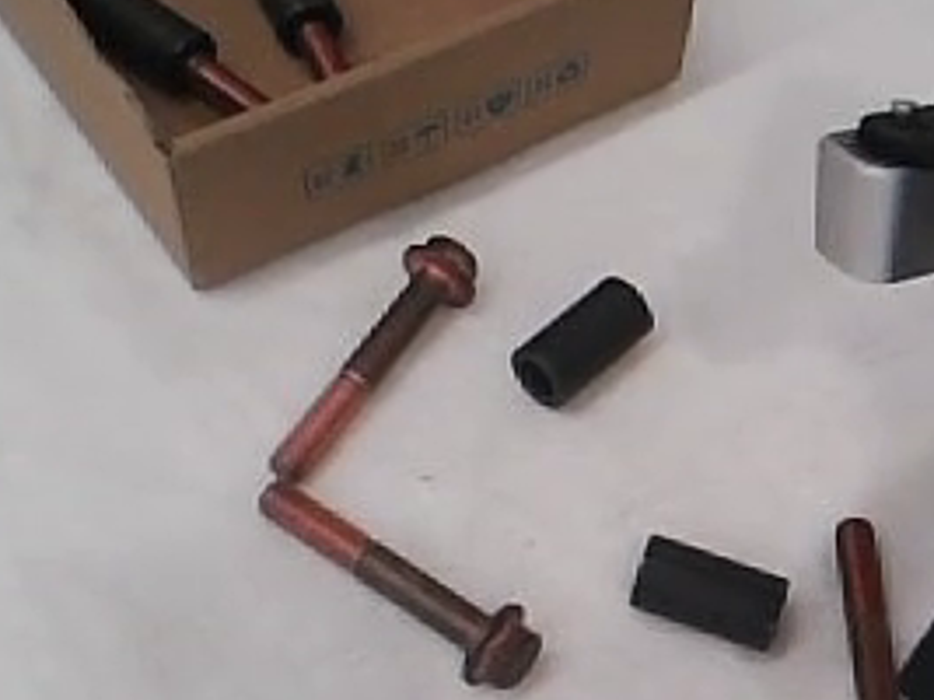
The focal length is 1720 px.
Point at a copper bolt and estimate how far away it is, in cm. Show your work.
Pixel: (439, 264)
Opposite edges: (281, 442), (465, 250)
Span in the image = sqrt((465 - 281)^2 + (442 - 250)^2) = 266 px
True span ≈ 6.8 cm
Depth = focal length * true span / span in the image = 1720 * 6.8 / 266 = 44.0 cm
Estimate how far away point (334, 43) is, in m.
0.475
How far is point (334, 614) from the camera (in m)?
0.396
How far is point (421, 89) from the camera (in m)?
0.427
